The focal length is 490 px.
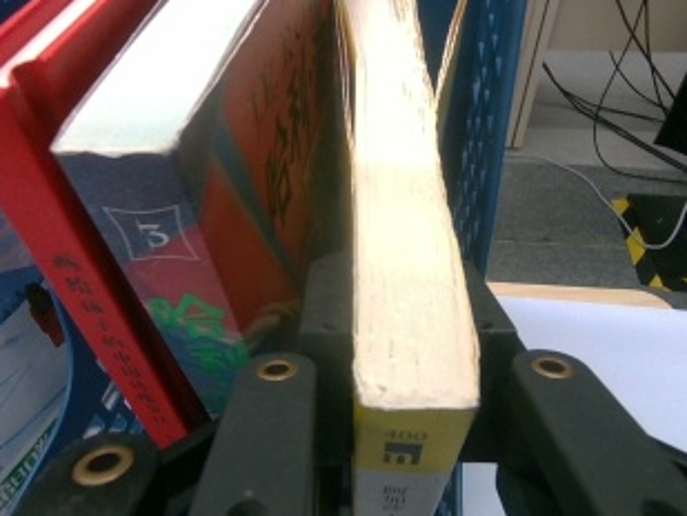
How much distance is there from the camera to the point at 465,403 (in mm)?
61

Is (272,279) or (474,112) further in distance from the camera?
(474,112)

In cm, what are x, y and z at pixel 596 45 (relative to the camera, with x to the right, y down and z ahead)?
(69.6, -58.4, 131.9)

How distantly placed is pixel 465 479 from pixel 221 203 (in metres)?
0.244

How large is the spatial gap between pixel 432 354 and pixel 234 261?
3.7 centimetres

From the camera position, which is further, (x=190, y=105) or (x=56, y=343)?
(x=56, y=343)

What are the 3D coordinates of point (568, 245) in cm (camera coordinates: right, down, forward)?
(60.4, -3.3, 129.6)

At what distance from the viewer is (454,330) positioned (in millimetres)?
67

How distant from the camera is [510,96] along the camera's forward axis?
0.444ft

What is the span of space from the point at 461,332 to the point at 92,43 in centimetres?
7.2

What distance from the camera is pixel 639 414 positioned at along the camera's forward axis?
284 mm

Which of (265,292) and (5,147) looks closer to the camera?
(5,147)

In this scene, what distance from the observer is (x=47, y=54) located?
6.7 cm

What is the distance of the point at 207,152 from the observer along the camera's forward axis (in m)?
0.070

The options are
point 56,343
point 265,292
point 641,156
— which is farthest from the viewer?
point 641,156

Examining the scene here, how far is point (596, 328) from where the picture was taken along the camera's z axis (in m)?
0.326

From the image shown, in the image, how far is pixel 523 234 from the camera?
132.8 cm

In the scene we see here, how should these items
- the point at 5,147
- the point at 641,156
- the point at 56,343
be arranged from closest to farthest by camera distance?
the point at 5,147
the point at 56,343
the point at 641,156

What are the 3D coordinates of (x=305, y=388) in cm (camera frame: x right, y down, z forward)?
(-0.5, 1.8, 6.6)

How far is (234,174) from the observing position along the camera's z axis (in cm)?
8.1

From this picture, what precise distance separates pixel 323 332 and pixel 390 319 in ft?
0.041

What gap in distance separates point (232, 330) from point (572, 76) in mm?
2144
